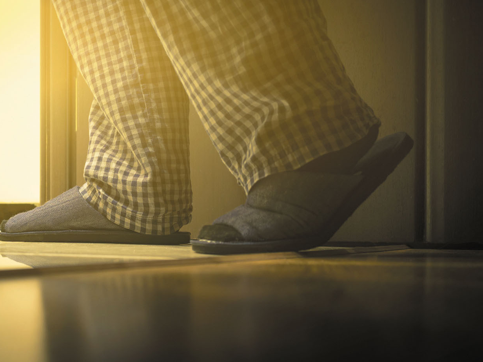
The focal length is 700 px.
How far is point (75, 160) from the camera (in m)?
1.411
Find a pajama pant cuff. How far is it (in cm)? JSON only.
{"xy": [135, 216], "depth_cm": 99.7}
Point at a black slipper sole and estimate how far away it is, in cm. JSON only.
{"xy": [366, 187], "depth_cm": 79.7}
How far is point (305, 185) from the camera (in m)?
0.772
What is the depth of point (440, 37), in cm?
100.3
